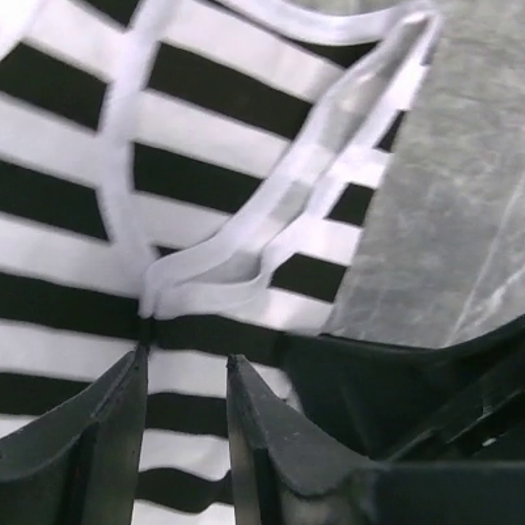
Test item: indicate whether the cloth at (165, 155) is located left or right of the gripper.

left

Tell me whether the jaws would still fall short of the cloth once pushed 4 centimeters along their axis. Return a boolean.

true

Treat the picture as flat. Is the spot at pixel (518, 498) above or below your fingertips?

below

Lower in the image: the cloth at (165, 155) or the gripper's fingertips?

the gripper's fingertips

